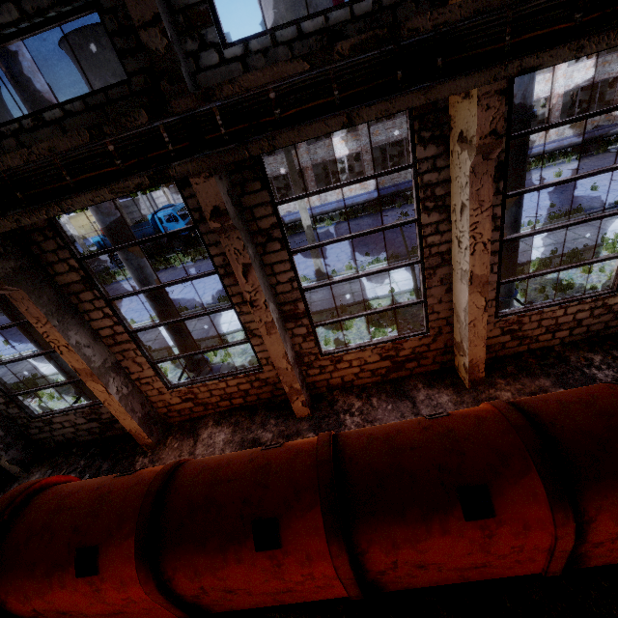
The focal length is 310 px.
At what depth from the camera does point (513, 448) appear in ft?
14.4

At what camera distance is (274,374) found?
8.59m

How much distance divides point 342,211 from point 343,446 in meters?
21.3

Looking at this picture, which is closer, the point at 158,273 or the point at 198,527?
the point at 198,527

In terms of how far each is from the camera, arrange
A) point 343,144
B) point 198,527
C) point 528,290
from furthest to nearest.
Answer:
point 343,144 → point 528,290 → point 198,527

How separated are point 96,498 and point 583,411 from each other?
26.6ft

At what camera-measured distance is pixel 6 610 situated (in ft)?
16.9

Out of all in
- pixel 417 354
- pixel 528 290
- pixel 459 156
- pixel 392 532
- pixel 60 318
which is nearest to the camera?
pixel 392 532

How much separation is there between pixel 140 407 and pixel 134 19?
8339 millimetres

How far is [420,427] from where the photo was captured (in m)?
5.09

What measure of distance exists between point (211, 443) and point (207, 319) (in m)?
8.50

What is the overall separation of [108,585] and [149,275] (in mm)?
6262

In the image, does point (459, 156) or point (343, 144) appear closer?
point (459, 156)

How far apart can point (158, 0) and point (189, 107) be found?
4.93ft

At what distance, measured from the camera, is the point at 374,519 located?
4.36m

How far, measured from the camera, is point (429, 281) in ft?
23.5

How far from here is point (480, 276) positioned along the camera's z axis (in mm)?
6242

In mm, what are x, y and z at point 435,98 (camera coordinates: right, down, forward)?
(1837, -3061, 4504)

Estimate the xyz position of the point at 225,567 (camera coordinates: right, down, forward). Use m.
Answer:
(-1.25, 3.86, 4.62)

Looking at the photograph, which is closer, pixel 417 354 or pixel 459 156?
pixel 459 156

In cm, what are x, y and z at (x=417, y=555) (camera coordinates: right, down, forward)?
(154, 349, 437)

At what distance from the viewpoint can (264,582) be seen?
4.72m

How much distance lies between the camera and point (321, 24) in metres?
4.79
